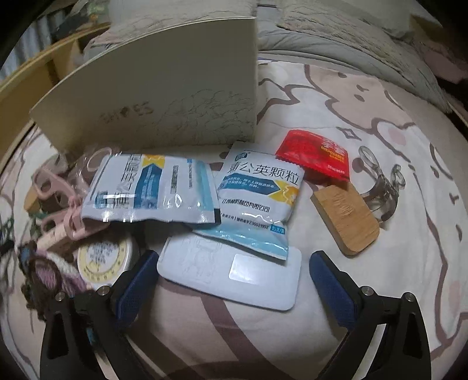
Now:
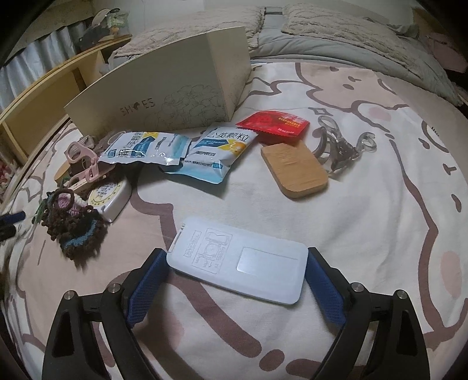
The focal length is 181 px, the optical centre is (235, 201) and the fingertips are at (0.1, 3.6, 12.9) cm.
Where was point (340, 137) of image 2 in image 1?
[382, 175]
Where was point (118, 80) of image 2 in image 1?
[98, 75]
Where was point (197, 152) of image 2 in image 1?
[239, 201]
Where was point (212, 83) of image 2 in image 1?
[244, 92]
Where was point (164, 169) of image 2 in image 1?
[193, 227]
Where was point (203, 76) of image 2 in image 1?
[233, 80]
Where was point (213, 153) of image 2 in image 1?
[265, 206]
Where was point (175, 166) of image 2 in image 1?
[209, 224]
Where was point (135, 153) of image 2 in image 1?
[140, 202]
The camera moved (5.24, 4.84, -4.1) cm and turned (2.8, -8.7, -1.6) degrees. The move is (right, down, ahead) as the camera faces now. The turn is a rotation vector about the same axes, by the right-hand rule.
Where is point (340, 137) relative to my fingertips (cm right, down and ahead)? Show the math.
Match in image 1: (382, 175)
Lens distortion: too large to triangulate
Estimated depth ≈ 14.5 cm
Right of the camera ≈ 10.1 cm
Down from the camera ≈ -6.2 cm
Offset = (right, down, depth) - fingertips = (10.1, -6.2, 14.5) - (0.1, 3.6, 12.9) = (10.0, -9.8, 1.6) cm
Would the fingertips close on that exact spot? no
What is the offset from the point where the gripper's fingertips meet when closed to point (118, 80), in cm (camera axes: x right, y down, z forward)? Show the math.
Match in image 1: (98, 75)
Lens distortion: too large to triangulate
Estimated depth ≈ 15.3 cm
Right of the camera ≈ -14.7 cm
Down from the camera ≈ -15.2 cm
Offset = (right, down, depth) - fingertips = (-14.7, -15.2, 15.3) - (0.1, 3.6, 12.9) = (-14.8, -18.8, 2.4) cm
Would the fingertips close on that exact spot? no
